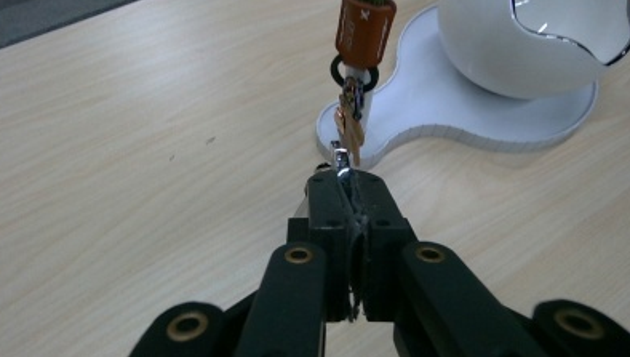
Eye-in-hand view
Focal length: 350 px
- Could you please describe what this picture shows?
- A black robotic gripper holds a metal piece linked to a brown cylindrical object, above a light wooden surface with a glossy white rounded object on a white base.
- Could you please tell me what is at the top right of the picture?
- A glossy white rounded container
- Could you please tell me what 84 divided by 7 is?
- It is 12
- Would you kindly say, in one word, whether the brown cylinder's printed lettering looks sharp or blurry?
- Blurry
- is the orange cylindrical tag located at (365,28) behind pixel (170,36) depth-wise
True or false?
- false
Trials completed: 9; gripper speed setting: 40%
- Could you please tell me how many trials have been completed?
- 9 trials have been completed.
